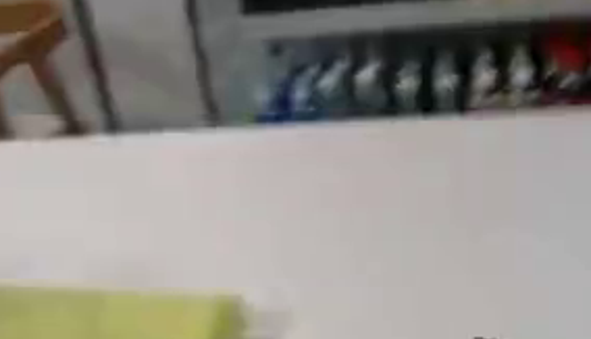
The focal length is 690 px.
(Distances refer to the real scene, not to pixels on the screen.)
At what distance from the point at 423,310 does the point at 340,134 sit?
0.257 meters

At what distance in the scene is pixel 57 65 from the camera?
85.50 inches

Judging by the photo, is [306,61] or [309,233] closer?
[309,233]

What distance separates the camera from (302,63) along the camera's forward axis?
1.532 metres

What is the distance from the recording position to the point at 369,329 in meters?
0.341

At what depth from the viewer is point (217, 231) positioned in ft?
1.504

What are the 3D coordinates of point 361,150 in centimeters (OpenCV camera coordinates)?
(5.2, -1.4, 54.4)

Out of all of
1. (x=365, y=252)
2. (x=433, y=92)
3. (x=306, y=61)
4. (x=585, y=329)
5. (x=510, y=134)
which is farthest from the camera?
(x=306, y=61)

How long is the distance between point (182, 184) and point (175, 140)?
9.7 cm

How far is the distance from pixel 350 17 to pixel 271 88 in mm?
253

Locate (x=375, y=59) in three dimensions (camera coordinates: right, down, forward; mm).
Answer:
(164, -221, 1411)

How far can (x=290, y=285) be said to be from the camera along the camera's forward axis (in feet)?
1.272

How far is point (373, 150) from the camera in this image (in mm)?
540

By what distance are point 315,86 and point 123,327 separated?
1.076 m

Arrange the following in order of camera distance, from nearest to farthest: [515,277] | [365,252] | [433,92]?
[515,277], [365,252], [433,92]

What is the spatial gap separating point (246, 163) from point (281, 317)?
0.707 feet

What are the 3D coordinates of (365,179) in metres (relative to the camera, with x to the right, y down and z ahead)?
(0.051, 0.008, 0.497)

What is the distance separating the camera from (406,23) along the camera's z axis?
124.7 cm

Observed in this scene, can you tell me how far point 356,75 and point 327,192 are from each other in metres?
0.903

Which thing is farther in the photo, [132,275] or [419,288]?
[132,275]

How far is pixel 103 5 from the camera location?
2.052 m

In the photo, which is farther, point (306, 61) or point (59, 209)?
point (306, 61)

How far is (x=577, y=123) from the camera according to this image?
1.734ft
